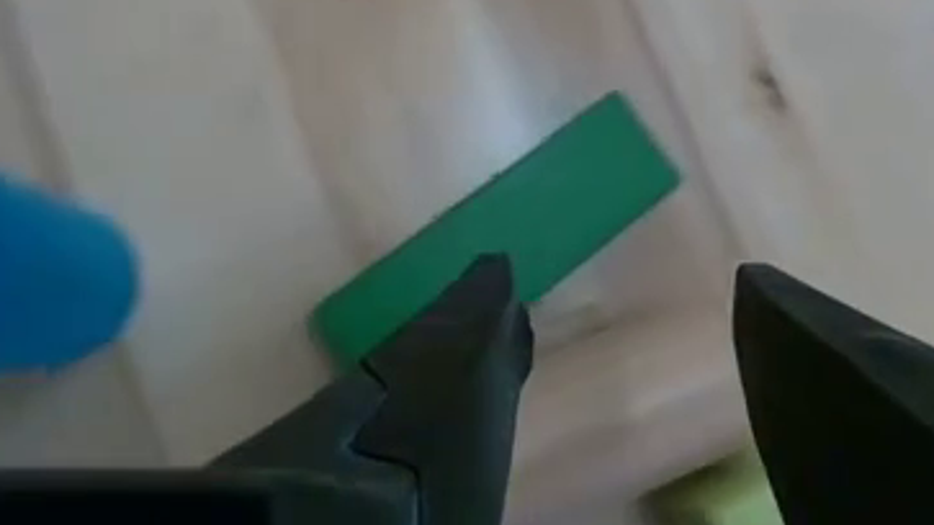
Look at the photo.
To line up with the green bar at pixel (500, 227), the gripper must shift left.
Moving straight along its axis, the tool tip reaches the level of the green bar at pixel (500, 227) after 2 in.
